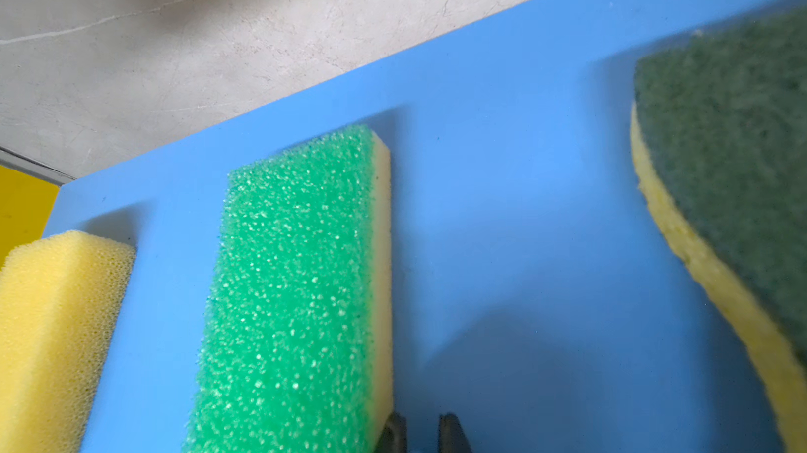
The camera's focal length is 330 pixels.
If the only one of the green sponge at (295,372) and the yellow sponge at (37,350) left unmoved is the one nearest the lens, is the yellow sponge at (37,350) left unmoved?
no
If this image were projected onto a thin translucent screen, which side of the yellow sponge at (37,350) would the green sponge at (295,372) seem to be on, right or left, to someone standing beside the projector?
right
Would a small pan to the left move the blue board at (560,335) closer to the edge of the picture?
yes
